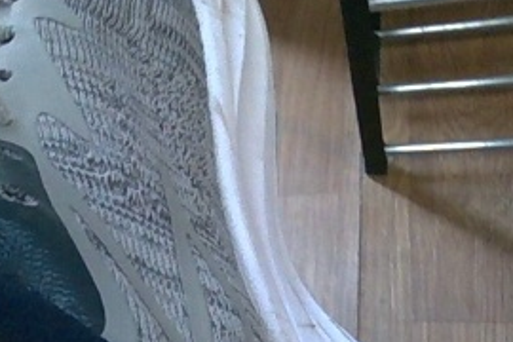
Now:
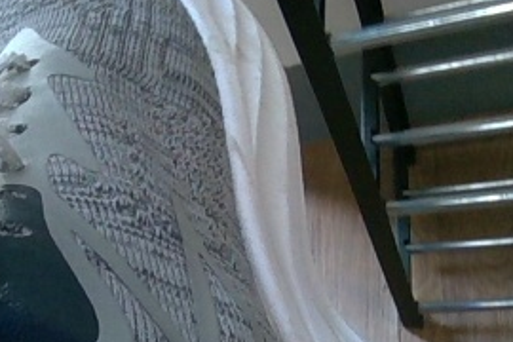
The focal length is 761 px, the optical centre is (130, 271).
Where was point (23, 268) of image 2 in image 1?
moved
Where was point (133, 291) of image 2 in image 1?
moved
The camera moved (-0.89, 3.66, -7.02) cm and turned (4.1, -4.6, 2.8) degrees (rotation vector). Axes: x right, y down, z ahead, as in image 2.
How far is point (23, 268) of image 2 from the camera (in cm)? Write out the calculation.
Match in image 1: it moved, so can't triangulate
Depth by eye ~ 11.0 cm
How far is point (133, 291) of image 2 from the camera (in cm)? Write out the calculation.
Match in image 1: it moved, so can't triangulate
Depth by eye ~ 11.4 cm
